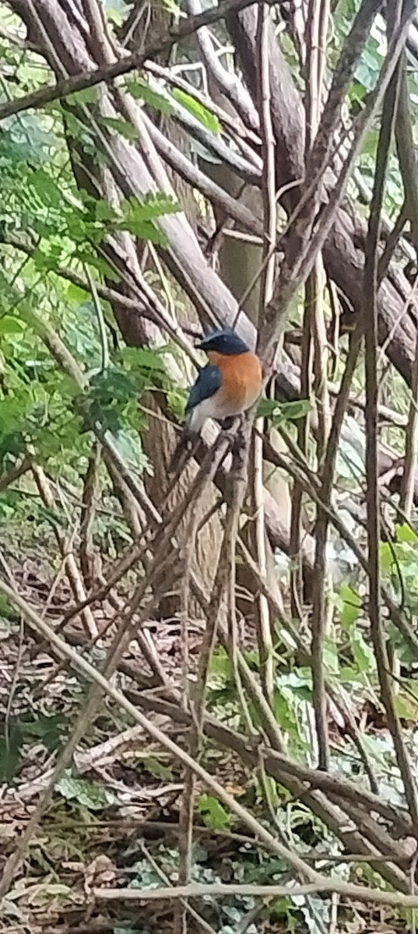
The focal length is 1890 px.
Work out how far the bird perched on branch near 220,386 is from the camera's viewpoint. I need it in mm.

1568 millimeters

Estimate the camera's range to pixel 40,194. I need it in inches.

66.0 inches

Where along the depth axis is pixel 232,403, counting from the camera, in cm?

157.7 centimeters

